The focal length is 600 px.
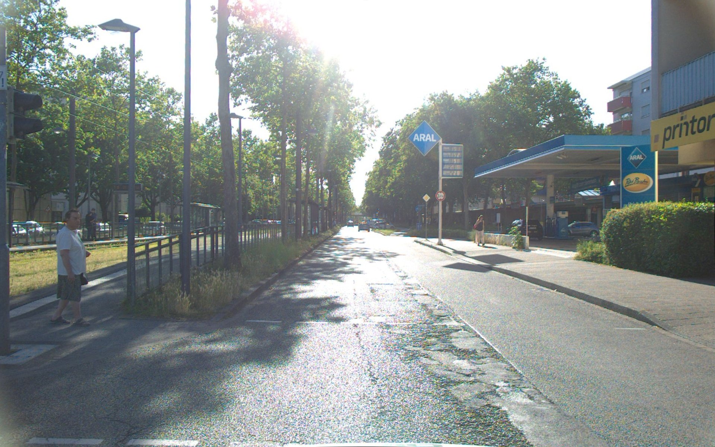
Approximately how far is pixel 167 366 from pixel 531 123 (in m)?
58.1

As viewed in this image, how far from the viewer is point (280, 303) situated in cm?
1096

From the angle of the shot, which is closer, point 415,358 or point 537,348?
point 415,358

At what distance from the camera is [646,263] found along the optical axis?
17085 mm

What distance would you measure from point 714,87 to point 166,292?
12.1 metres

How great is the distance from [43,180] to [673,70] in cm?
5337

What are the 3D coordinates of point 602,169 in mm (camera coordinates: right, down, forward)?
(16627, -3332, 41816)

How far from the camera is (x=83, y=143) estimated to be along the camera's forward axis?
56.7 meters

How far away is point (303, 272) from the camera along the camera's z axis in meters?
17.7

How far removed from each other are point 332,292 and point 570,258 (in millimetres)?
12501

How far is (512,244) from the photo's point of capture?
1273 inches

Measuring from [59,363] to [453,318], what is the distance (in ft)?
18.7

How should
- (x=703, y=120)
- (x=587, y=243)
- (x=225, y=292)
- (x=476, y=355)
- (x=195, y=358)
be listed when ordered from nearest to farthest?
(x=195, y=358) → (x=476, y=355) → (x=225, y=292) → (x=703, y=120) → (x=587, y=243)

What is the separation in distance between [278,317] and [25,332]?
347cm

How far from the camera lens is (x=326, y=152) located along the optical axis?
195 feet

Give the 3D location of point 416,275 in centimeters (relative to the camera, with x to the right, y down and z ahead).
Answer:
(151, 153, 1719)

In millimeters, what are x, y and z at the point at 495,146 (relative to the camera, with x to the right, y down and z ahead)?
(13412, -7079, 61123)

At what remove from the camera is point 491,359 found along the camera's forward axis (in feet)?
22.2

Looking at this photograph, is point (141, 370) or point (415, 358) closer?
point (141, 370)

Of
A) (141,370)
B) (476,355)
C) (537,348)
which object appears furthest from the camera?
(537,348)

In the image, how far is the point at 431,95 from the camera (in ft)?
259

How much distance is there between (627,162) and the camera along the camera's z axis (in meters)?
22.5

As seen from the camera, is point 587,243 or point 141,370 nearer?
point 141,370
